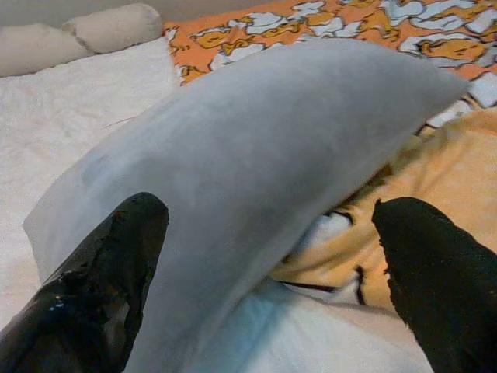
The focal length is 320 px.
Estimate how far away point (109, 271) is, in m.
0.06
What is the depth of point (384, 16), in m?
0.81
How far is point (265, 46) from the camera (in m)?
0.78
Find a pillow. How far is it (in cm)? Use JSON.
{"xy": [259, 145], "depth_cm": 20.0}
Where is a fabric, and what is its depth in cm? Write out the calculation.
Position in the image: (109, 30)
Endpoints: (78, 38), (160, 17)
Size in pixels = sqrt((160 - 78)^2 + (38 - 17)^2) = 85 px
Real size ≈ 26.2 cm
Distance = focal length * real size / size in pixels = 320 * 26.2 / 85 = 98.6 cm
